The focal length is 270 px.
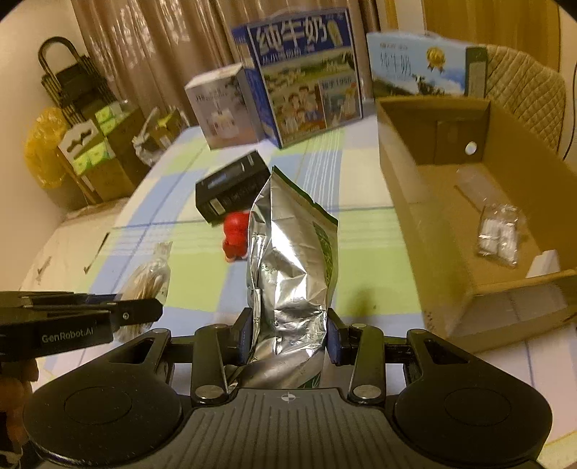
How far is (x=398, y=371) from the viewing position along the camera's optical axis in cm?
21.3

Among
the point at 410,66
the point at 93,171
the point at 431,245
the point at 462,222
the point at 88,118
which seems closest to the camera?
the point at 431,245

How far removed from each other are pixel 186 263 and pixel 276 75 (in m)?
0.375

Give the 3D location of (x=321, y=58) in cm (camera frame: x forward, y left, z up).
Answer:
(43.6, -6.7, 38.0)

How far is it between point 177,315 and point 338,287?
0.209m

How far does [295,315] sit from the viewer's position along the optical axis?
0.412ft

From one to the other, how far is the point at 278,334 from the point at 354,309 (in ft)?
0.593

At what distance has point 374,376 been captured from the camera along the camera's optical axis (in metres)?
0.064

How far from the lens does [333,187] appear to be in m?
0.429

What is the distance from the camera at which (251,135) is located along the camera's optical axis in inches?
22.78

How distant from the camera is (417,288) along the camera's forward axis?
0.276 meters

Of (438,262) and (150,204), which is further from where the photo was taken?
(150,204)

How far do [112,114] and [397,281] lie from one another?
1.600 meters

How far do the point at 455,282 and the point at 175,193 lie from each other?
0.539m

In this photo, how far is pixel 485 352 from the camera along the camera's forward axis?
205mm

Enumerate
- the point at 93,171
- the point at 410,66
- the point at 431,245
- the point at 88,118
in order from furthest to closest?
the point at 88,118 → the point at 93,171 → the point at 410,66 → the point at 431,245

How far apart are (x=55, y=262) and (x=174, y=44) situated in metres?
1.429

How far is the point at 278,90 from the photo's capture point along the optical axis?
0.454 meters

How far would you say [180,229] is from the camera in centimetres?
45.2

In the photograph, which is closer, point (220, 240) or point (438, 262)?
point (438, 262)

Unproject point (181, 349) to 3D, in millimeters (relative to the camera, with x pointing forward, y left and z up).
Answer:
(84, 37, -34)

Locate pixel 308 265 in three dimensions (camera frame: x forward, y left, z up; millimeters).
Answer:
(133, -10, -7)

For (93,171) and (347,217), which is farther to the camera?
(93,171)
